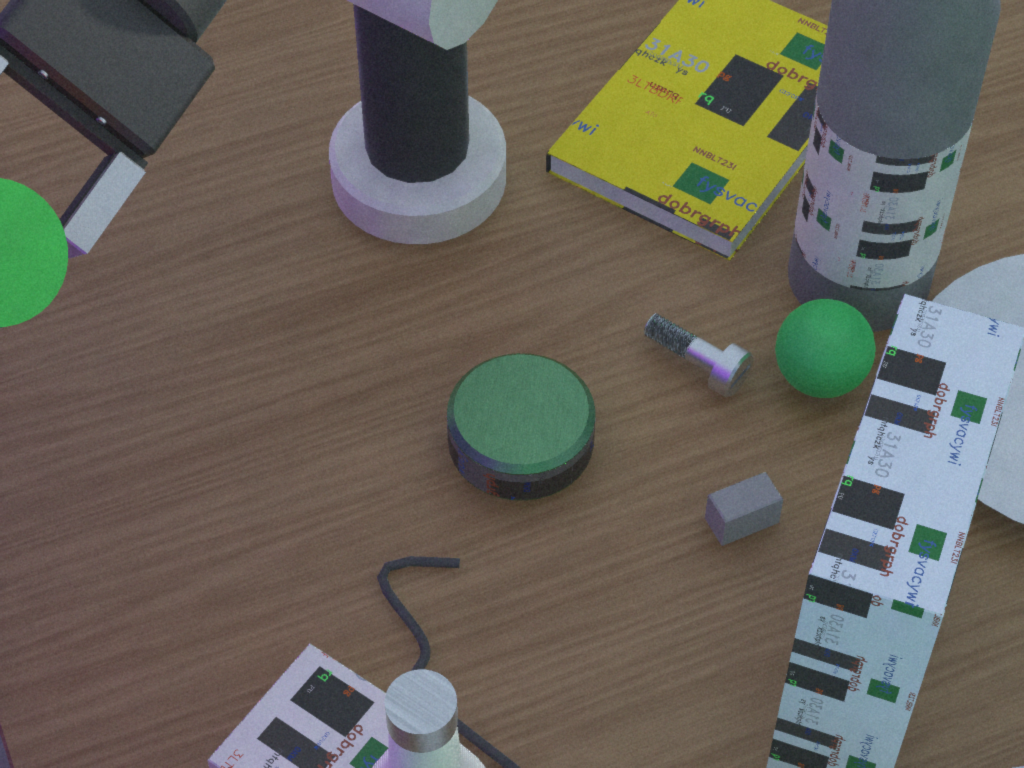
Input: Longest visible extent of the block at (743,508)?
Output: It's 0.04 meters long.
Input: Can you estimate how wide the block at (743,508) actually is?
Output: roughly 0.03 meters
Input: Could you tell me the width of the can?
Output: I'd put it at 0.08 meters.
